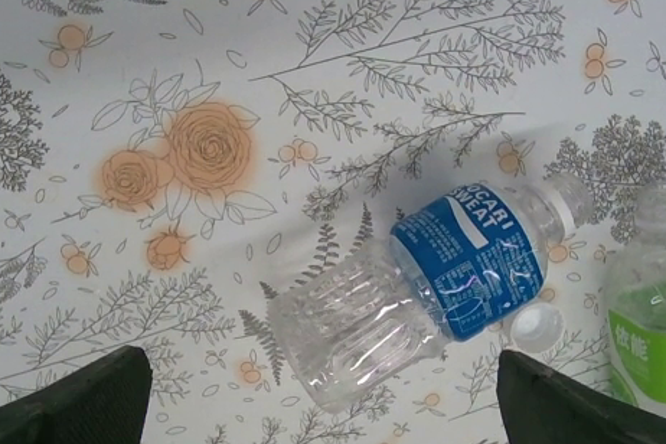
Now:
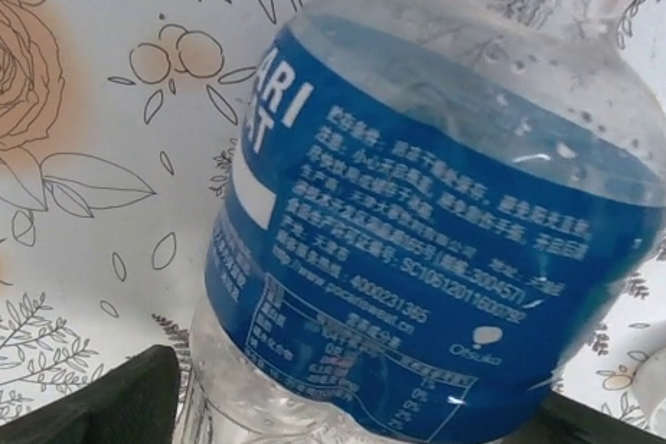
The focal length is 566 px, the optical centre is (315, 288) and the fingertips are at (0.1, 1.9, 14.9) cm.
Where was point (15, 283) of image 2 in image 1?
[191, 261]
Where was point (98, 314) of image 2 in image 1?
[231, 281]
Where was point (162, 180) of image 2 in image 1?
[280, 206]
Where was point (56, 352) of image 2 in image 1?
[200, 307]
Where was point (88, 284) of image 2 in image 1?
[230, 262]
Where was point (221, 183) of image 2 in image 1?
[307, 208]
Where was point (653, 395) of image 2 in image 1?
[510, 328]
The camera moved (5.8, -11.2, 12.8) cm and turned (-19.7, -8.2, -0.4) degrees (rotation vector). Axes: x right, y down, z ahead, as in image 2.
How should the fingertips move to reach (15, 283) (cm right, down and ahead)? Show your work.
Match in image 1: (191, 261)
Lens distortion: small
Corrected for the turn = (191, 261) rotated by (19.7, 8.2, 0.4) degrees = (269, 56)
Shift in x = 269 − 15 = 254 px
Pixels from centre = 269 − 315 = -46 px
Depth = (focal length × move right − pixels from centre × move ahead) ÷ shift = (566 × 5.8 − (-46) × 12.8) ÷ 254 = (3282.8 − (-588.8)) ÷ 254 = 3871.6 ÷ 254 = 15.2 cm
Right of the camera = (x − centre x) × depth ÷ focal length = (15 − 315) × 15.2 ÷ 566 = -8.1 cm
Down from the camera = (y − centre y) × depth ÷ focal length = (283 − 288) × 15.2 ÷ 566 = -0.1 cm
From the fingertips = (right, down, depth) − fingertips = (-8.1, -0.1, 15.2) − (0.1, 1.9, 14.9) = (-8.2, -2.0, 0.3) cm
Between the fingers? no
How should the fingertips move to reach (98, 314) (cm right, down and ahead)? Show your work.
Match in image 1: (231, 281)
Lens distortion: small
Corrected for the turn = (231, 281) rotated by (19.7, 8.2, 0.4) degrees = (311, 78)
Shift in y = 78 − 314 = -236 px
Pixels from centre = 78 − 288 = -210 px
Depth = (focal length × move down − pixels from centre × move ahead) ÷ shift = (566 × (-11.2) − (-210) × 12.8) ÷ (-236) = (-6339.2 − (-2688)) ÷ (-236) = -3651.2 ÷ (-236) = 15.5 cm
Right of the camera = (x − centre x) × depth ÷ focal length = (98 − 315) × 15.5 ÷ 566 = -5.9 cm
Down from the camera = (y − centre y) × depth ÷ focal length = (314 − 288) × 15.5 ÷ 566 = 0.7 cm
From the fingertips = (right, down, depth) − fingertips = (-5.9, 0.7, 15.5) − (0.1, 1.9, 14.9) = (-6.0, -1.2, 0.6) cm
Between the fingers? no
